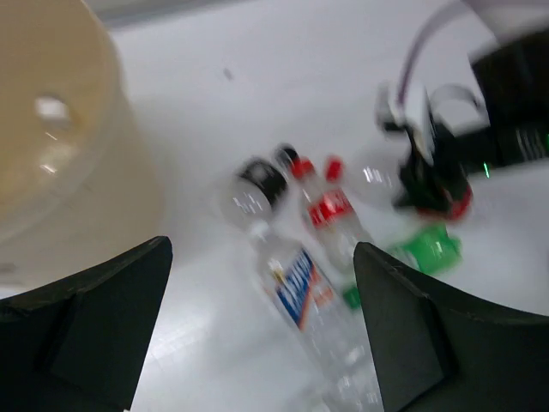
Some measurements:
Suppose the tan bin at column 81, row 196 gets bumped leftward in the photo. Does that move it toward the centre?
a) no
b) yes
a

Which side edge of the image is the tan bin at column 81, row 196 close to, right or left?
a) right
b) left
b

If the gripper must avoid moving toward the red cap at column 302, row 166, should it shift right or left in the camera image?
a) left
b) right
a

